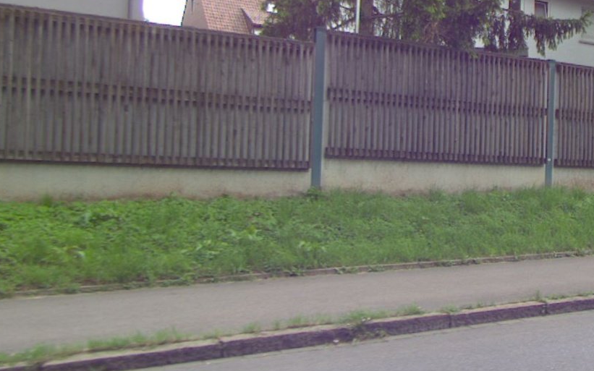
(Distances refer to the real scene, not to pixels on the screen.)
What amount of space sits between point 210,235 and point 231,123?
2.40 m

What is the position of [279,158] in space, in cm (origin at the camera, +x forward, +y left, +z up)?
(1172, 25, 42)

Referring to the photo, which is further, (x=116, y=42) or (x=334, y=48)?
(x=334, y=48)

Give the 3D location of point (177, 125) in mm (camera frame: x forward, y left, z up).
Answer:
(11190, 1750, 874)

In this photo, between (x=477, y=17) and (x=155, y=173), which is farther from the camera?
(x=477, y=17)

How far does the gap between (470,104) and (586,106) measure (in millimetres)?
2960

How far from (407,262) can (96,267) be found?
3.90 meters

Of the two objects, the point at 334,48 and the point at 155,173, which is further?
the point at 334,48

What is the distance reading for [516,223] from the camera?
11.5 meters

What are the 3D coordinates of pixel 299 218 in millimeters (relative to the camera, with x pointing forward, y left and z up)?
(10620, -55, -464)

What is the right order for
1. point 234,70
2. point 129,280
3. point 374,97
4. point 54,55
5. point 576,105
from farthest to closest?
point 576,105, point 374,97, point 234,70, point 54,55, point 129,280

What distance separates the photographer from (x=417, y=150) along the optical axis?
12.6m

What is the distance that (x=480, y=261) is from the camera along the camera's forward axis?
390 inches

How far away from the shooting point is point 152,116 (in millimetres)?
11006

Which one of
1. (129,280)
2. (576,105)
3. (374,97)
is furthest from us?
(576,105)

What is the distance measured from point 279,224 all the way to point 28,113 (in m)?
3.70

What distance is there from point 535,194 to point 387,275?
514 cm

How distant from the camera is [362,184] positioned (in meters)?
12.3

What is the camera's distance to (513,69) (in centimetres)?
1329

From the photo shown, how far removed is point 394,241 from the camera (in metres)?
10.1

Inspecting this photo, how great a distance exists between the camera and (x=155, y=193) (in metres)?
11.2

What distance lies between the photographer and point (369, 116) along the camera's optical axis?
12320 millimetres

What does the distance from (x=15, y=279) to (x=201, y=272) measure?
6.29 ft
